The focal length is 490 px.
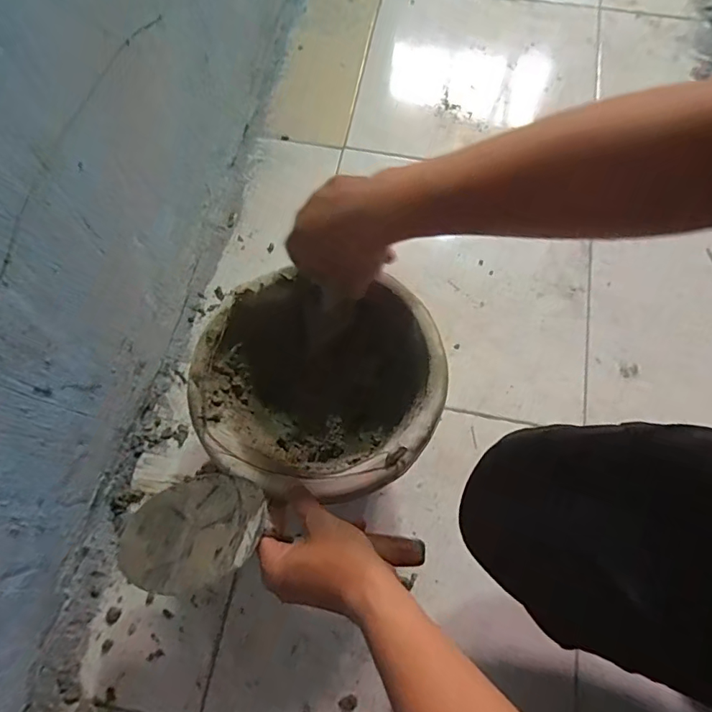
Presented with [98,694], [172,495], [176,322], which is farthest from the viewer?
[176,322]

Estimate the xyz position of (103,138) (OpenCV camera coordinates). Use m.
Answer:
(-0.243, -0.210, 0.470)

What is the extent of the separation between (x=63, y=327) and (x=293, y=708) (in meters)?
0.470

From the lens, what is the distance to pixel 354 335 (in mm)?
607

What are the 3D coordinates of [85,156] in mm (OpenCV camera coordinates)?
(-248, -182, 445)

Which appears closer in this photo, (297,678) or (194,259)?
(297,678)

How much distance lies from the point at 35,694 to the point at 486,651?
0.496 m

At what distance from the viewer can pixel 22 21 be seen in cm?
35.7

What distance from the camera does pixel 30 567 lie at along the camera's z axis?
1.580ft

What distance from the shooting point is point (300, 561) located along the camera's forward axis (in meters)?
0.388

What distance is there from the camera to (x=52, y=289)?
0.436 m

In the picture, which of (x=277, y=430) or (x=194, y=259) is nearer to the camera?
(x=277, y=430)

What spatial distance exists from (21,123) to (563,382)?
653 mm

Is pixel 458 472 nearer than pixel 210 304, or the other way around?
pixel 458 472

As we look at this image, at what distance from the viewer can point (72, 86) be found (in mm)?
418

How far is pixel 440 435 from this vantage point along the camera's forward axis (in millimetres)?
646

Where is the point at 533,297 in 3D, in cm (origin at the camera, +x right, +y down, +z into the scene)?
(25.8, -8.6, 71.9)

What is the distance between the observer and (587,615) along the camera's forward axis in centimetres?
36.7

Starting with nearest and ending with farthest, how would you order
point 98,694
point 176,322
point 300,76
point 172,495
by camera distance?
point 172,495 < point 98,694 < point 176,322 < point 300,76

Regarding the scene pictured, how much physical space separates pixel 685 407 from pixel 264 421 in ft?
1.834

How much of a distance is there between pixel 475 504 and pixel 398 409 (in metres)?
0.189

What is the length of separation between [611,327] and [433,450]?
0.319 meters

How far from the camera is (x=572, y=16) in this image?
91.4 cm
